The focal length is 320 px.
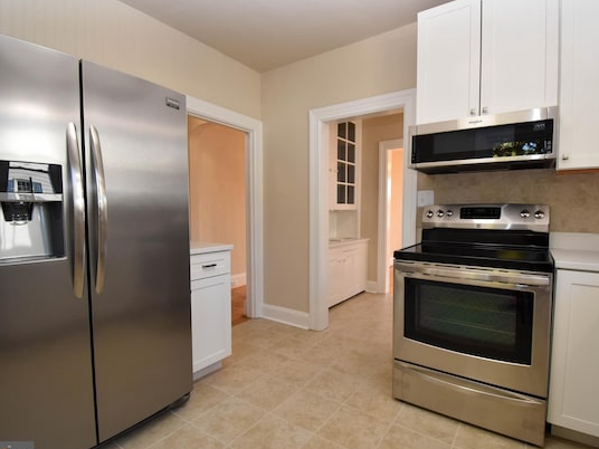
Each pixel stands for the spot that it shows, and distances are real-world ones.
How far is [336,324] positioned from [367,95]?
2.23 metres

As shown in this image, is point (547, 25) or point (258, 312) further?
point (258, 312)

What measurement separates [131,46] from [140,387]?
228 cm

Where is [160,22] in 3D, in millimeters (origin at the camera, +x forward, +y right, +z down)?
(2532, -1073, -1563)

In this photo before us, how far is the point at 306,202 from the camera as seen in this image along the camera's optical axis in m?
3.15

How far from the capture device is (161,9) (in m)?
2.37

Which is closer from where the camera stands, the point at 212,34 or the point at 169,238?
the point at 169,238

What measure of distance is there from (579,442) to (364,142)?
3.79 m

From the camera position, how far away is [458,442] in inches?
61.4

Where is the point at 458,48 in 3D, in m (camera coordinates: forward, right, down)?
(1.87, 0.96, -1.06)

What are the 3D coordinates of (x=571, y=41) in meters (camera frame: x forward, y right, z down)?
(1.58, 1.40, -0.94)

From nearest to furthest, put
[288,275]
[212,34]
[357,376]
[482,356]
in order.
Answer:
[482,356] < [357,376] < [212,34] < [288,275]

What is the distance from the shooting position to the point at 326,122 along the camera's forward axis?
306 centimetres

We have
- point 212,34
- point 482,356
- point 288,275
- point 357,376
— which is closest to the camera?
point 482,356

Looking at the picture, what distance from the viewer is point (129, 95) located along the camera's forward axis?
158cm

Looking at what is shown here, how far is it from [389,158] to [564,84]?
2.77m

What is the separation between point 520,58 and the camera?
171 centimetres

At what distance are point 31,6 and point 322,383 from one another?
2925 millimetres

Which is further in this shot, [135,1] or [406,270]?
[135,1]

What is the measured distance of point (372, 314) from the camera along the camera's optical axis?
11.6 feet

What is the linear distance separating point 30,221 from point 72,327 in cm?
47

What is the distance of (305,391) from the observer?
6.77 feet

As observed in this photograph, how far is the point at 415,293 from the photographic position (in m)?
1.81
